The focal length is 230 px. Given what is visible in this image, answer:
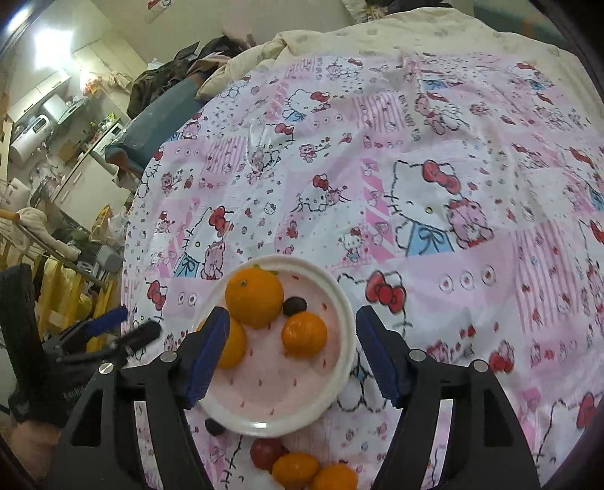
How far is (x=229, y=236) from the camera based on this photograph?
1.063 ft

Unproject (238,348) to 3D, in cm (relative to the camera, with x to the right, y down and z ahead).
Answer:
(-5.5, 9.8, 21.7)

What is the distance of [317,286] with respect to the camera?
0.769 ft

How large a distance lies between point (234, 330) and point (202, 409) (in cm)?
12.3

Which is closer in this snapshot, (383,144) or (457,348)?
(457,348)

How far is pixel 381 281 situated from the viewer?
0.210 m

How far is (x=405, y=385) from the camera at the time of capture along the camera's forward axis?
63 millimetres

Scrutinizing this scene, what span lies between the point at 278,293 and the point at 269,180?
0.600ft

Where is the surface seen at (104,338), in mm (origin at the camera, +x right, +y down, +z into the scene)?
(-1158, 537, 1008)

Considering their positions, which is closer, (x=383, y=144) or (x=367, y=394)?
(x=367, y=394)

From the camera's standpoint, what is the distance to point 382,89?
0.326 metres

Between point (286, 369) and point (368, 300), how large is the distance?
0.108 m

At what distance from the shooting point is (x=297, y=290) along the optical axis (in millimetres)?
249

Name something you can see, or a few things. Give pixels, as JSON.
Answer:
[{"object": "red tomato", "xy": [266, 452]}]

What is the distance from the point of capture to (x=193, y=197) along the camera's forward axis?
0.417m

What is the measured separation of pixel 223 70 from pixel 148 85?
0.958 ft

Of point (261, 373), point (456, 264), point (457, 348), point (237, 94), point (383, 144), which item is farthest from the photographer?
point (237, 94)

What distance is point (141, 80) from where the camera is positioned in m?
0.546
